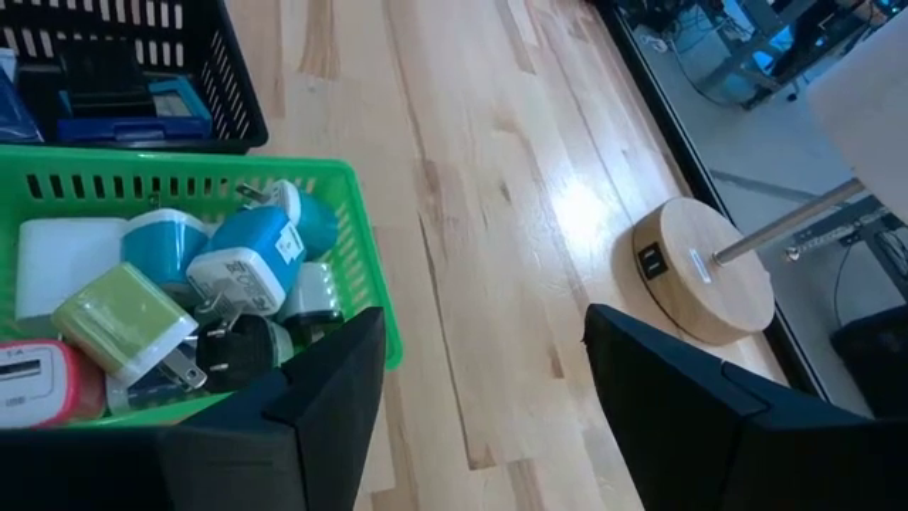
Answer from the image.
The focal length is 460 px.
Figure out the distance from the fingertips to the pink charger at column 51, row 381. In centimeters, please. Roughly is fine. 15
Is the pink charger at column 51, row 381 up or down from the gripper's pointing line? down
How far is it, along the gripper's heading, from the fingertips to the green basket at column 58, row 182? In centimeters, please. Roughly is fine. 9
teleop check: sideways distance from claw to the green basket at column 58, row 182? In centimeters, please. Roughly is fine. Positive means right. -17
